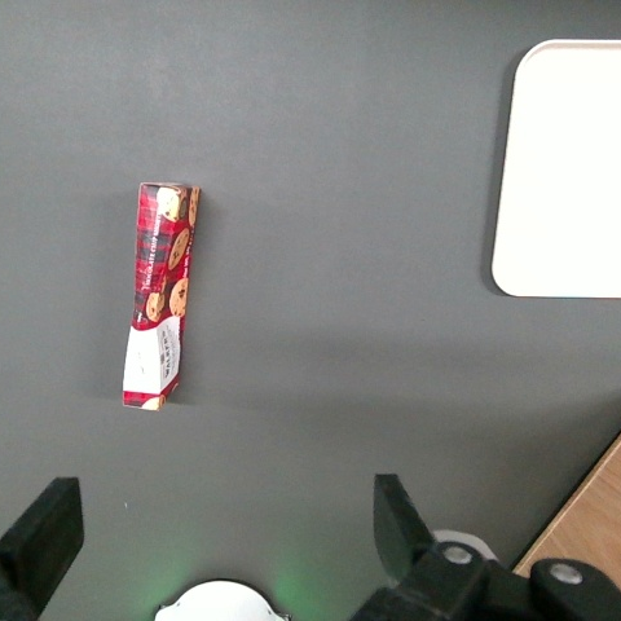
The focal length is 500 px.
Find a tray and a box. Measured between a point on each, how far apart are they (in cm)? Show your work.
Tray: at (589, 168), depth ≈ 54.2 cm
Box: at (158, 295), depth ≈ 51.0 cm
Offset across the image ≈ 48.2 cm
Depth offset = 54.2 - 51.0 = 3.2 cm
Straight-line distance = sqrt(offset across the image^2 + depth offset^2) = sqrt(48.2^2 + 3.2^2) = 48.3 cm
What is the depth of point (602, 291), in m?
0.575
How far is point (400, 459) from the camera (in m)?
0.637
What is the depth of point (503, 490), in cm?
64.5
